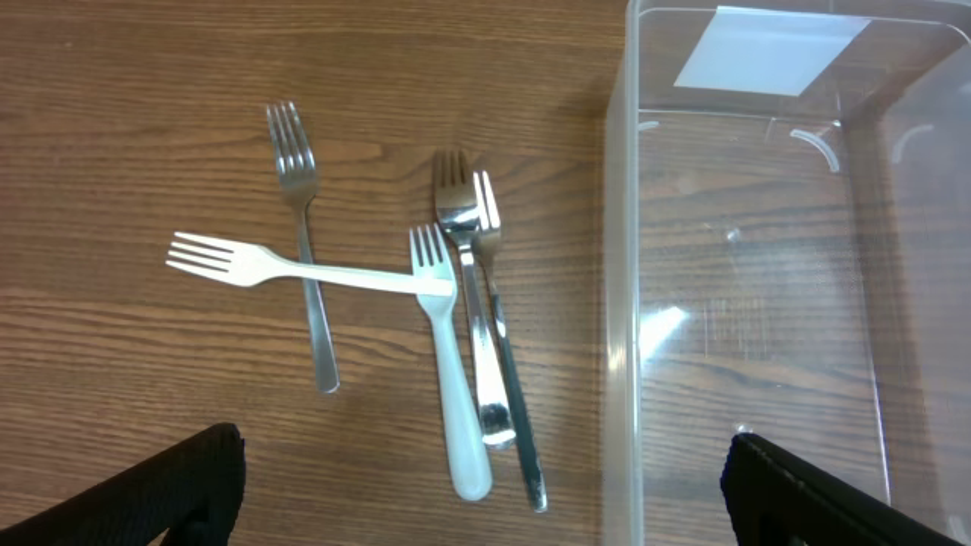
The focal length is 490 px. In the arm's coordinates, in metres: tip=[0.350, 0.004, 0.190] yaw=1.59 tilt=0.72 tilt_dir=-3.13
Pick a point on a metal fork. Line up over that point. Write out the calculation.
Metal fork: at (457, 207)
Spot straight below the gripper: (482, 420)
Gap right in the picture ≈ -0.017 m
Gap up in the picture ≈ 0.127 m
Picture right, in the arm's axes = (cos(yaw), sin(yaw)) = (cos(1.59), sin(1.59)) = (-0.019, 1.000)
Picture up, in the arm's axes = (-sin(yaw), cos(yaw)) = (-1.000, -0.019)
Move = gap right × picture right + gap up × picture up = -0.017 × (-0.019, 1.000) + 0.127 × (-1.000, -0.019) = (-0.127, -0.019) m
New position = tip + move = (0.350, 0.004) + (-0.127, -0.019) = (0.223, -0.015) m
Distance to move = √((-0.127)² + (-0.019)²) = 0.128 m
Lined up to begin with (within 0.02 m)? 0.128 ≥ 0.02, so no
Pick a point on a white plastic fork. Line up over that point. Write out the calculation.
White plastic fork: at (240, 264)
Spot straight below the gripper: (482, 420)
Gap right in the picture ≈ -0.151 m
Gap up in the picture ≈ 0.091 m
Picture right, in the arm's axes = (cos(yaw), sin(yaw)) = (cos(1.59), sin(1.59)) = (-0.019, 1.000)
Picture up, in the arm's axes = (-sin(yaw), cos(yaw)) = (-1.000, -0.019)
Move = gap right × picture right + gap up × picture up = -0.151 × (-0.019, 1.000) + 0.091 × (-1.000, -0.019) = (-0.088, -0.153) m
New position = tip + move = (0.350, 0.004) + (-0.088, -0.153) = (0.262, -0.149) m
Distance to move = √((-0.088)² + (-0.153)²) = 0.177 m
Lined up to begin with (within 0.02 m)? 0.177 ≥ 0.02, so no
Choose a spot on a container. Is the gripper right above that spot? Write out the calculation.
Container: at (786, 149)
Spot straight below the gripper: (482, 420)
Gap right in the picture ≈ 0.203 m
Gap up in the picture ≈ 0.175 m
Picture right, in the arm's axes = (cos(yaw), sin(yaw)) = (cos(1.59), sin(1.59)) = (-0.019, 1.000)
Picture up, in the arm's axes = (-sin(yaw), cos(yaw)) = (-1.000, -0.019)
Move = gap right × picture right + gap up × picture up = 0.203 × (-0.019, 1.000) + 0.175 × (-1.000, -0.019) = (-0.179, 0.200) m
New position = tip + move = (0.350, 0.004) + (-0.179, 0.200) = (0.171, 0.204) m
Distance to move = √((-0.179)² + 0.200²) = 0.268 m
Lined up (within 0.02 m)? 0.268 ≥ 0.02, so no
